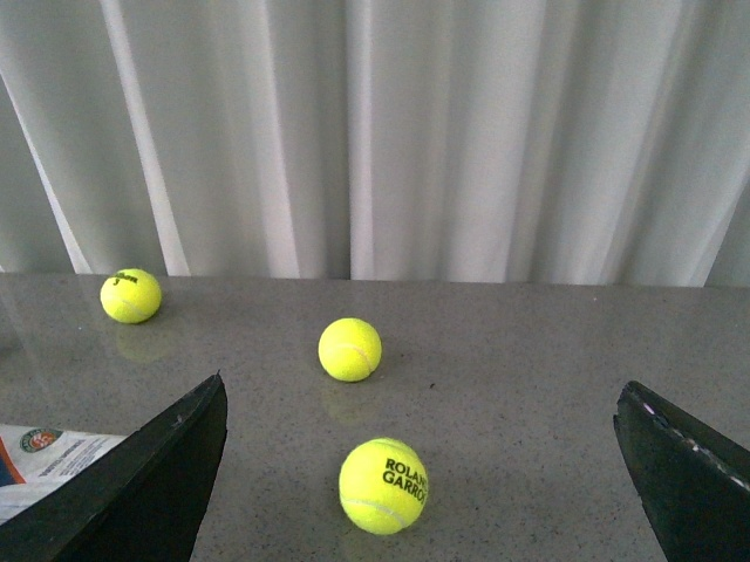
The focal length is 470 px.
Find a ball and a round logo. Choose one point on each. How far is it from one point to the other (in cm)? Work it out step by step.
Ball: pixel (383, 485), depth ~ 33.2 cm
Round logo: pixel (35, 439), depth ~ 38.0 cm
Difference across the image ~ 28.6 cm
Depth difference = 38.0 - 33.2 = 4.8 cm
Total distance = sqrt(difference across the image**2 + depth difference**2) = sqrt(28.6**2 + 4.8**2) = 29.0 cm
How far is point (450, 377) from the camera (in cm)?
51.9
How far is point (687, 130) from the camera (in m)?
0.62
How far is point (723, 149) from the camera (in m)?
0.61
